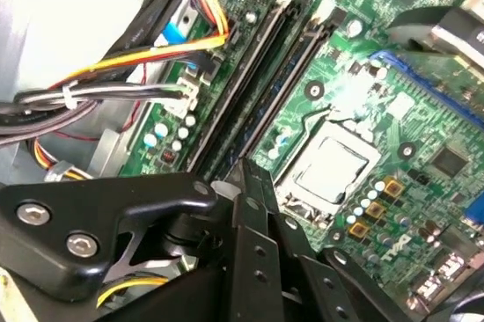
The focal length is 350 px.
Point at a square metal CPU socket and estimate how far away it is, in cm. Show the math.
Location: (336, 161)
Edge pixels: (303, 200), (357, 136)
Apparent span = √((357 − 303)² + (200 − 136)²) = 84 px
Physical span ≈ 5.4 cm
Distance from the camera = focal length × physical span / apparent span = 350 × 5.4 / 84 = 22.5 cm
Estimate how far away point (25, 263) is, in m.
0.070
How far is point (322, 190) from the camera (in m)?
0.233
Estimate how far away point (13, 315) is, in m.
0.072
